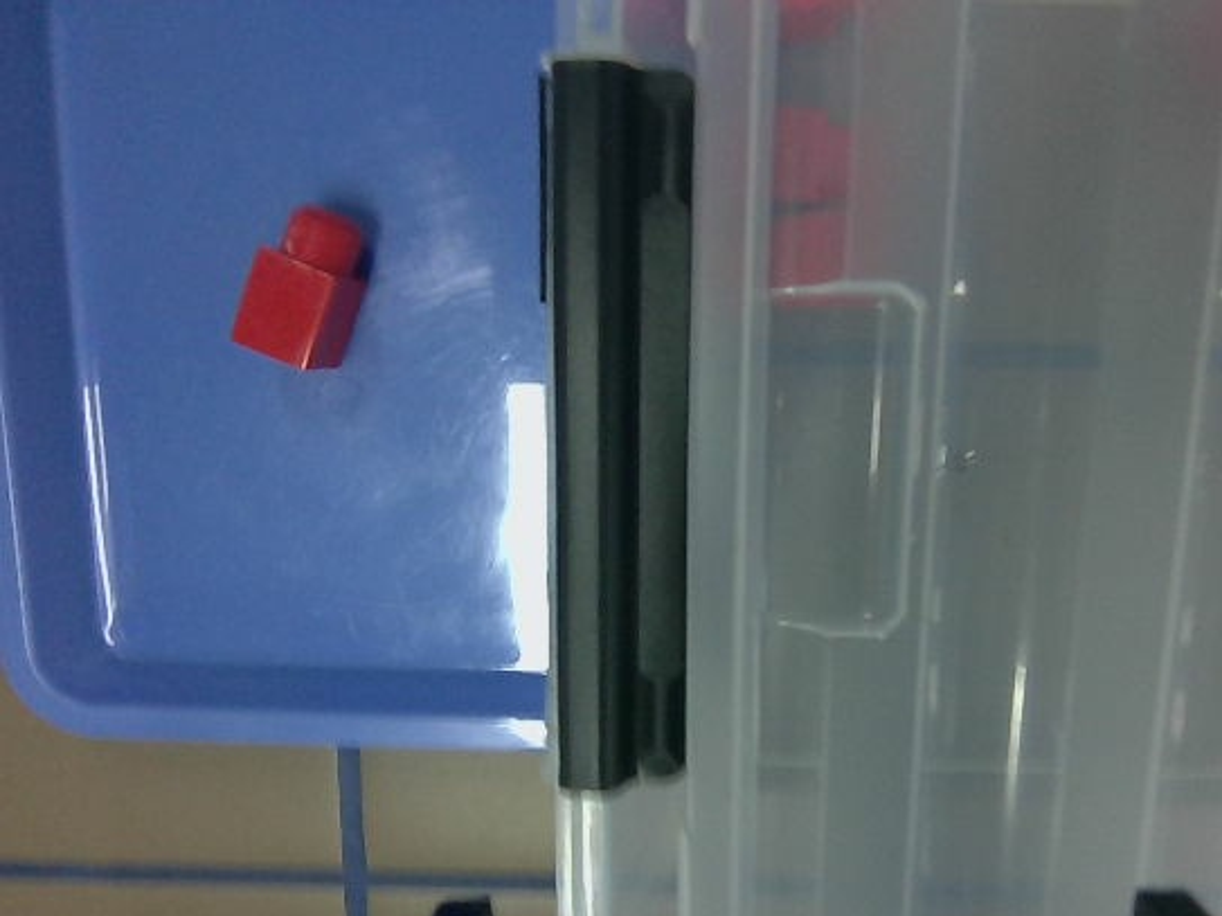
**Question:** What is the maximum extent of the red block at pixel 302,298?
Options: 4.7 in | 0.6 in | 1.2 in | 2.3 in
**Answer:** 2.3 in

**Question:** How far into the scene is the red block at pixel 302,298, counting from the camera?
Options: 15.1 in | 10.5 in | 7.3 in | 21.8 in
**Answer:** 15.1 in

